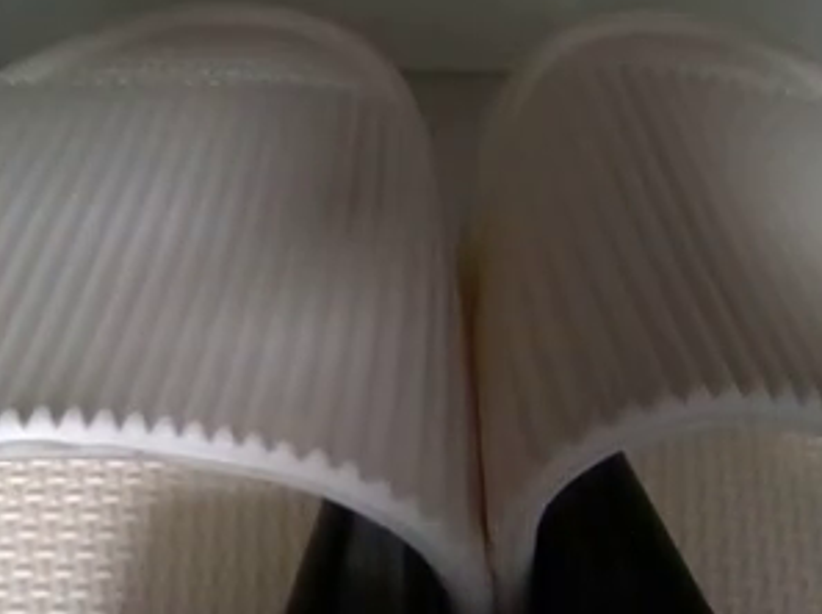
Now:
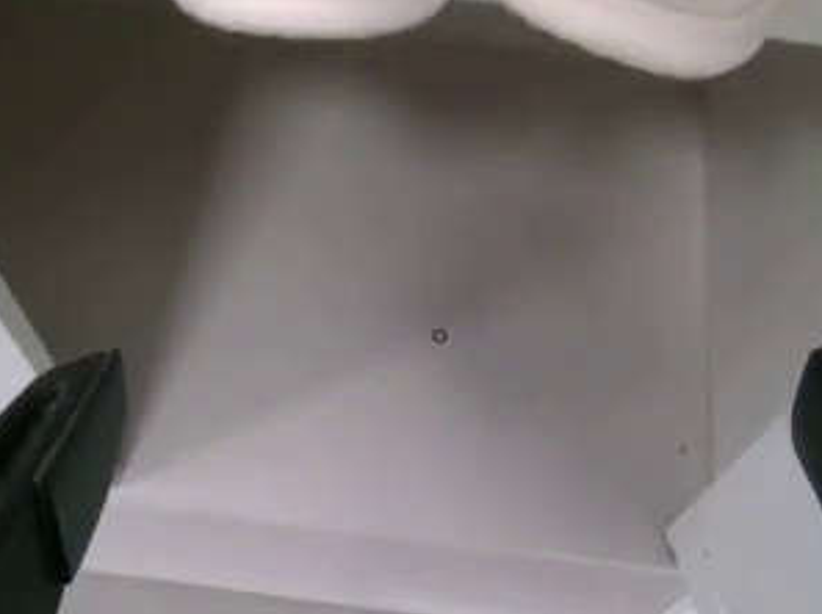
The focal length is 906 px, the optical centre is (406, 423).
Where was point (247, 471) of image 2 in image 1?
out of view
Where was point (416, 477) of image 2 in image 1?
out of view
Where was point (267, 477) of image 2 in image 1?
out of view
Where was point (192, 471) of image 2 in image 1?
out of view
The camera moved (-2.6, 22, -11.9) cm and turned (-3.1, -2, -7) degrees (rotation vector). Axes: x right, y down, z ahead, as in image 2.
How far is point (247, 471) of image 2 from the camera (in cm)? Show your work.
In image 1: out of view, so can't triangulate
Estimated depth ≈ 41.1 cm
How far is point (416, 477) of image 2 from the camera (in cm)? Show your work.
In image 1: out of view, so can't triangulate
Estimated depth ≈ 40.8 cm
